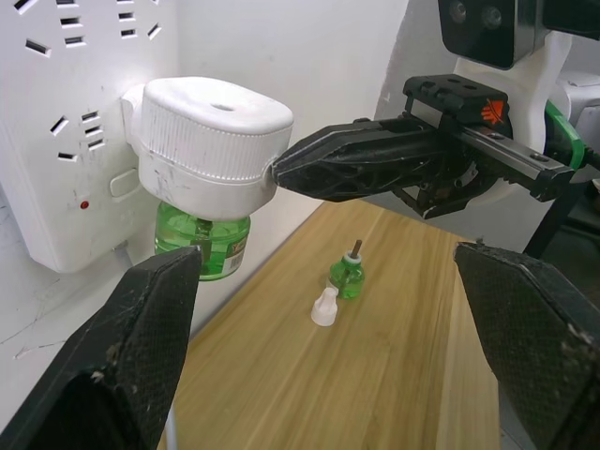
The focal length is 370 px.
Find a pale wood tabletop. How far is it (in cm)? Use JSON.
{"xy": [394, 376], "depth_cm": 35.9}
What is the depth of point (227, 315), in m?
0.390
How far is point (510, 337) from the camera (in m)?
0.076
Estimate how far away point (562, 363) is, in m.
0.063
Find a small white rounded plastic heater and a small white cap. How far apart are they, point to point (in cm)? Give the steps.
Small white rounded plastic heater: pixel (211, 141), depth ≈ 12.2 cm
Small white cap: pixel (325, 306), depth ≈ 38.9 cm
Offset in the image plane ≈ 12.9 cm
Depth offset = 38.9 - 12.2 = 26.7 cm
Total distance = √(offset in the image plane² + depth offset²) = √(12.9² + 26.7²) = 29.7 cm
